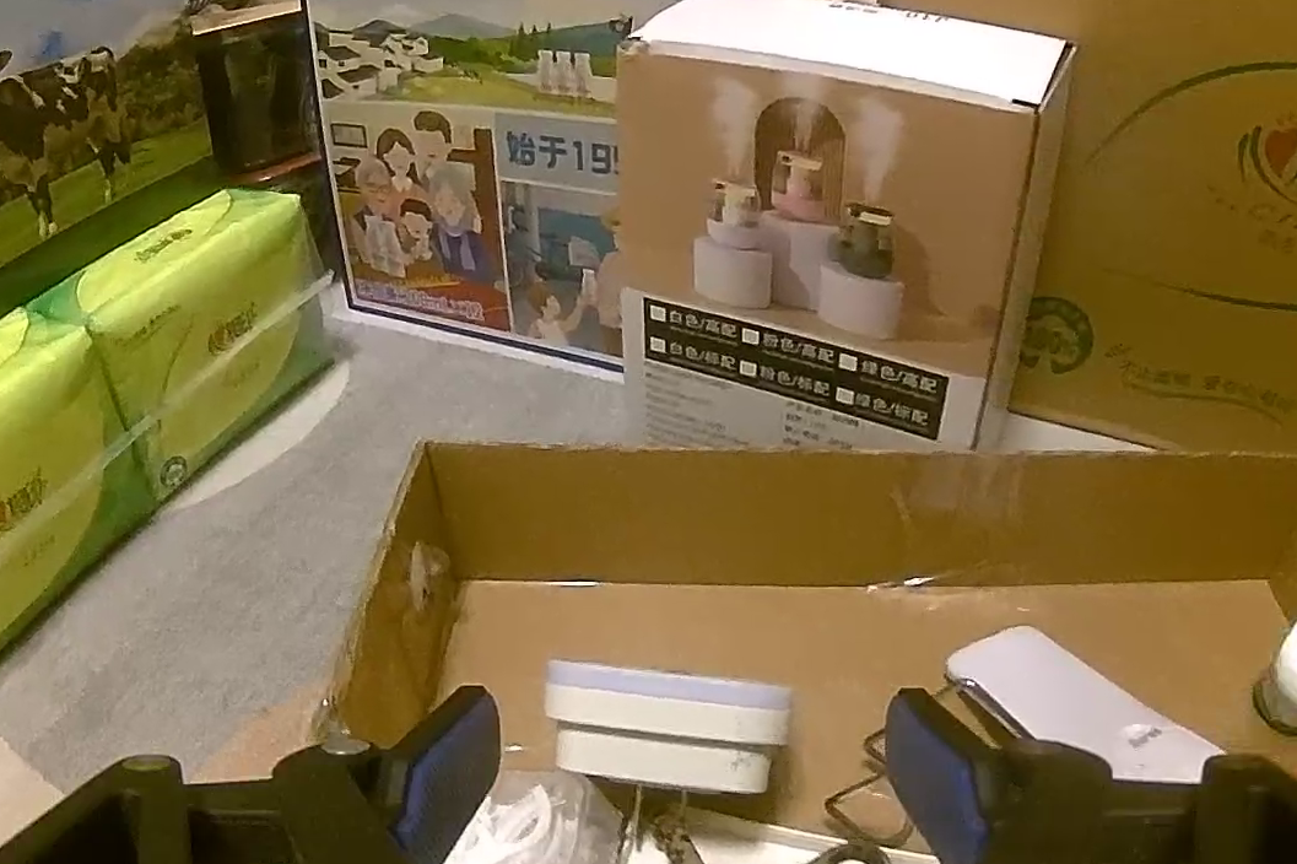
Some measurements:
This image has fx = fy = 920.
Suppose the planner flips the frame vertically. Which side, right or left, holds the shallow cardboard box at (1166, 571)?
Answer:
right
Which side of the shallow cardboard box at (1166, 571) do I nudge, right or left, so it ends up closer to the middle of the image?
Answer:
right
